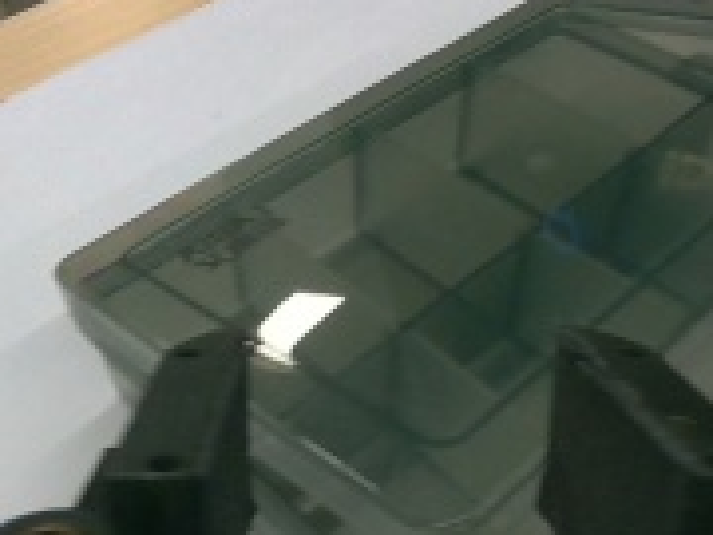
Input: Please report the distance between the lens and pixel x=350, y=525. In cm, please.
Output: About 16.8 centimeters.
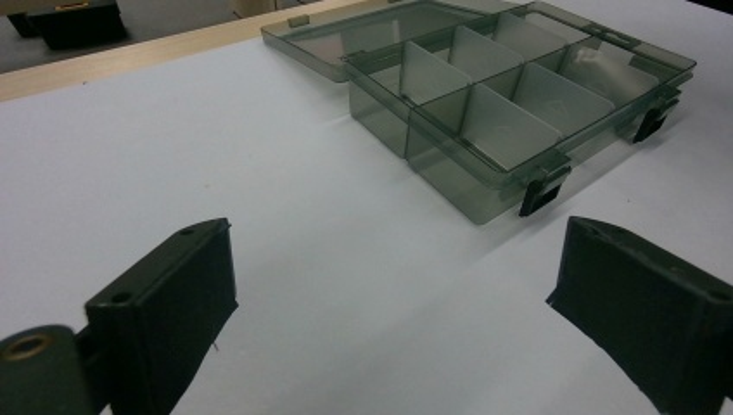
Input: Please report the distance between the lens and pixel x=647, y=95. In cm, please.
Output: About 21.8 centimeters.
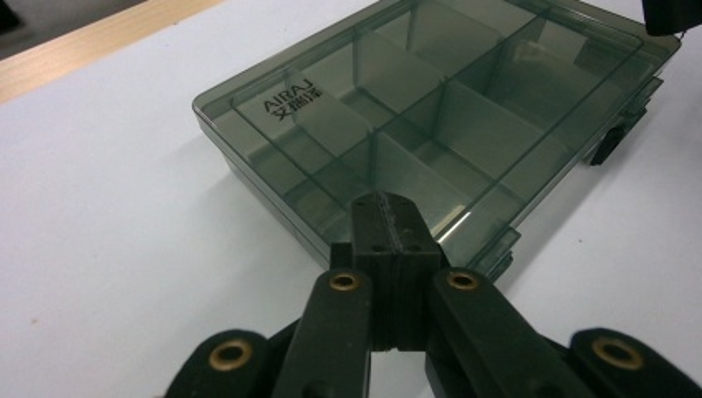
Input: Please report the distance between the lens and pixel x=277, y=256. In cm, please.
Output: About 16.9 centimeters.
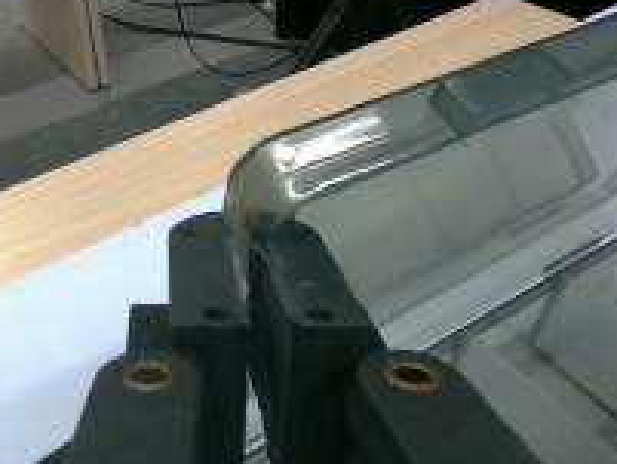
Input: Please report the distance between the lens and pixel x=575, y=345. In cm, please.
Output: About 26.1 centimeters.
